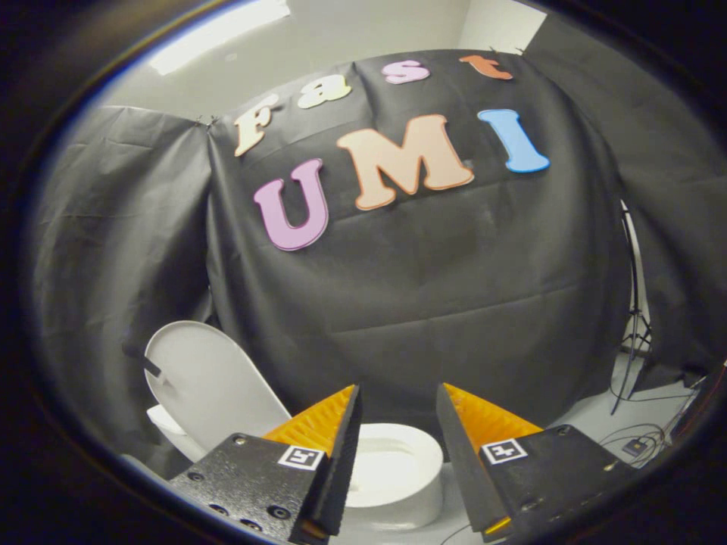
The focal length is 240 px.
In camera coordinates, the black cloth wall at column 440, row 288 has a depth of 64.7 cm.
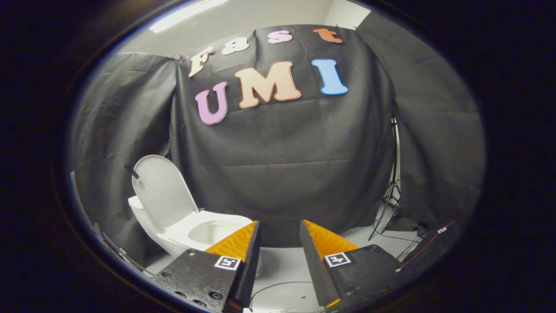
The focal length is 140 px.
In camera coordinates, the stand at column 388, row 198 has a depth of 80.6 cm.
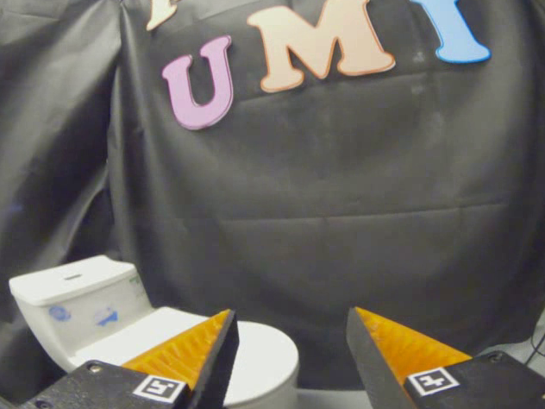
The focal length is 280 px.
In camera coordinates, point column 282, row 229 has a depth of 74.1 cm.
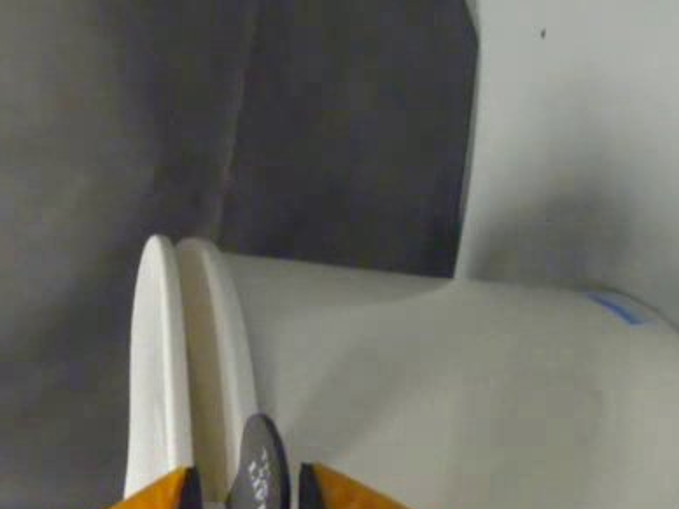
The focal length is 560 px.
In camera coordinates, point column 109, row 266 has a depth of 52.0 cm.
